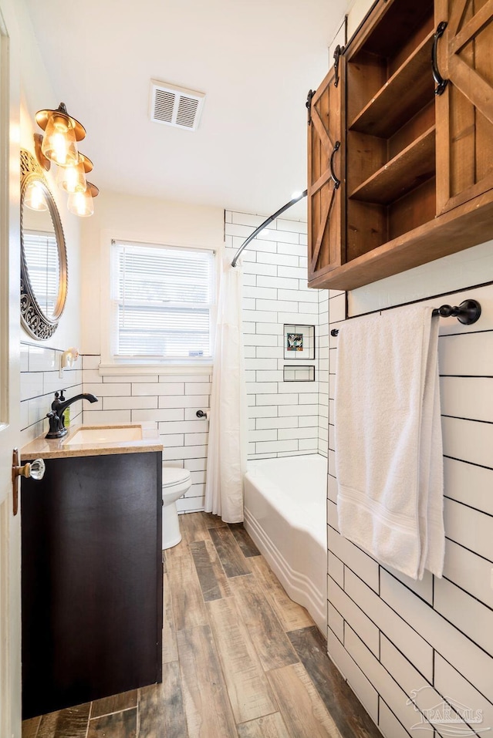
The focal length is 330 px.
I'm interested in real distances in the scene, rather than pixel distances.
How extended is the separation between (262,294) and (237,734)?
8.53 ft

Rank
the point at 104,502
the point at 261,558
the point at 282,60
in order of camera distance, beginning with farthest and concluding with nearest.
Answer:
the point at 261,558, the point at 282,60, the point at 104,502

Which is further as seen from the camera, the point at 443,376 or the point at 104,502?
the point at 104,502

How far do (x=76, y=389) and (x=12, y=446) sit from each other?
1.60 meters

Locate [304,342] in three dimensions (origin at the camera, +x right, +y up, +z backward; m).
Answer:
(0.53, 0.25, -3.05)

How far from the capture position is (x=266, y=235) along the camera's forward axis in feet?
9.55

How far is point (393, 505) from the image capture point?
3.01ft

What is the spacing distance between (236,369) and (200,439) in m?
0.71

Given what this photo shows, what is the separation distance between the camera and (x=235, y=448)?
101 inches

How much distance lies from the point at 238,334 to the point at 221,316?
0.21 metres

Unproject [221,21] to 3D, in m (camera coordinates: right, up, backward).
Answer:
(-0.10, 1.41, -1.34)

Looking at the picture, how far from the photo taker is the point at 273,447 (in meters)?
2.93

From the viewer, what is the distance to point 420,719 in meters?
0.93

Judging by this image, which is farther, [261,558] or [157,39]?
[261,558]

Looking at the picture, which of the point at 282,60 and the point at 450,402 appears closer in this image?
the point at 450,402

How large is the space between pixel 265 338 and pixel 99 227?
5.18 feet

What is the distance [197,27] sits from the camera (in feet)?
4.49

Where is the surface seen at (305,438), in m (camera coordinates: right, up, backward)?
(0.54, -0.64, -3.03)

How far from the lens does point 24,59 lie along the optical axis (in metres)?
1.30

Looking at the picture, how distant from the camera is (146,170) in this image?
2.31 metres

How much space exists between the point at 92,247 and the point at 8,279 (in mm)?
1948

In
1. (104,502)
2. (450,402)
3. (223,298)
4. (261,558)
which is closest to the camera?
(450,402)

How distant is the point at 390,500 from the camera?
0.93m
